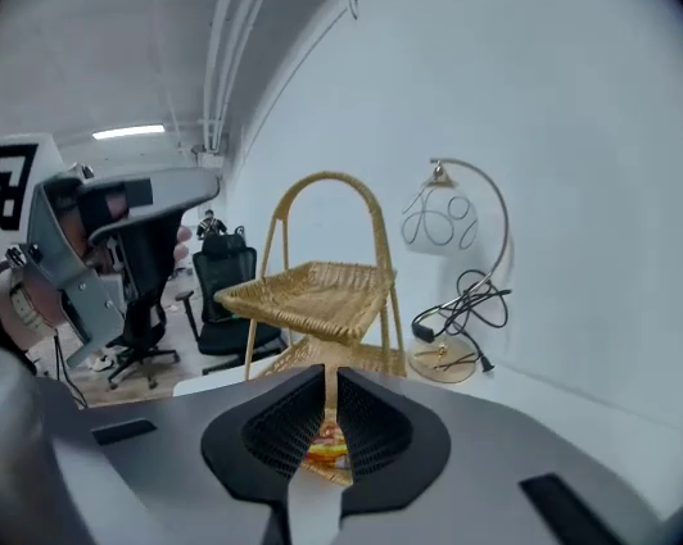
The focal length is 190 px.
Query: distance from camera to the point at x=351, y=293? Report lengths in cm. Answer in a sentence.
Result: The point at x=351, y=293 has a depth from the camera of 27.8 cm.
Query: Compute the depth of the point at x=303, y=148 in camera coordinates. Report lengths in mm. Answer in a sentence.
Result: Seen from the camera, the point at x=303, y=148 lies at a depth of 956 mm.
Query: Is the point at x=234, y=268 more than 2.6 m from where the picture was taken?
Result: No.
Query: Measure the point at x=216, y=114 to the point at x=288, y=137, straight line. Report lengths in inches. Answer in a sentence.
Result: Taking depth into account, the point at x=216, y=114 and the point at x=288, y=137 are 79.7 in apart.
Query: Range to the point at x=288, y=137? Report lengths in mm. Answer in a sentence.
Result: Looking through the camera, the point at x=288, y=137 is about 1112 mm away.
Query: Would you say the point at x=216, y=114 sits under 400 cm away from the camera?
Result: Yes.
